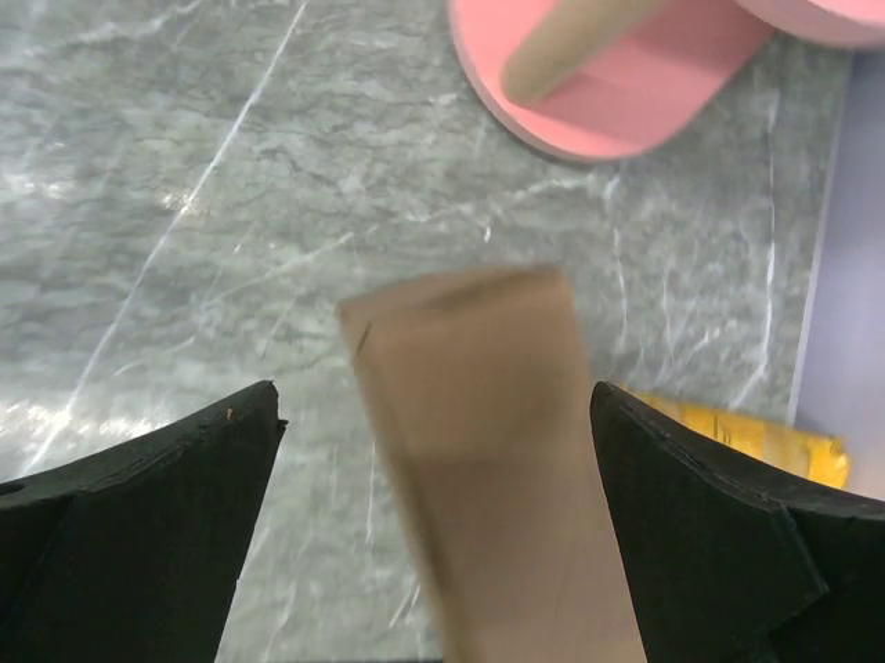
- Right or left: which way to slide the gripper toward the cardboard @ (472, 358)?
= right
- Given the gripper's current pointing direction, how far ahead of the fingertips is the cardboard @ (472, 358) (cm)? Digits only.
= 0.6
